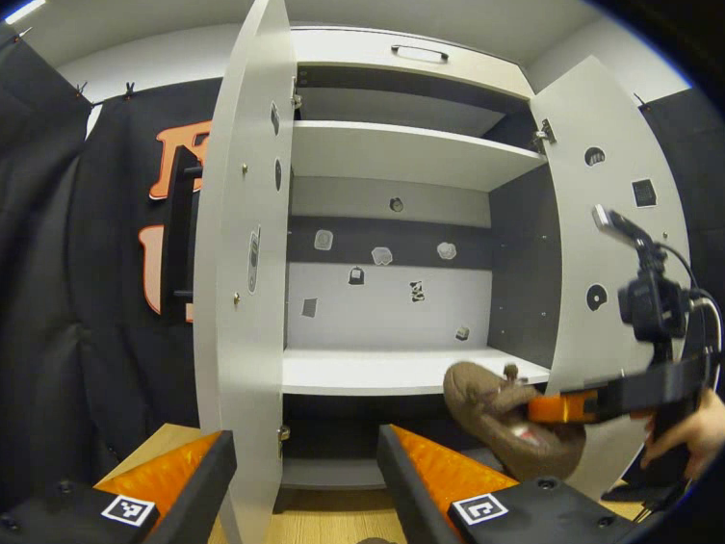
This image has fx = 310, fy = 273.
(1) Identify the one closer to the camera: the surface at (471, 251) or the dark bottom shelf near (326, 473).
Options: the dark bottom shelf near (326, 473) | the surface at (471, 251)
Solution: the dark bottom shelf near (326, 473)
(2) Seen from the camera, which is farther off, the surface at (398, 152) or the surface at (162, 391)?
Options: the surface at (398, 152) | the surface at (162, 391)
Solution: the surface at (162, 391)
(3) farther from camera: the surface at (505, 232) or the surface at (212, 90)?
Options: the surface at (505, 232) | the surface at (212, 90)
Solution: the surface at (212, 90)
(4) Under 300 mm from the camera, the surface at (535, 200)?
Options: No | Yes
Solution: No
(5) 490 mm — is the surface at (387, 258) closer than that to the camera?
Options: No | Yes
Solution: No
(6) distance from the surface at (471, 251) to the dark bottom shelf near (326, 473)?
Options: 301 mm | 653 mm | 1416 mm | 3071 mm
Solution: 653 mm
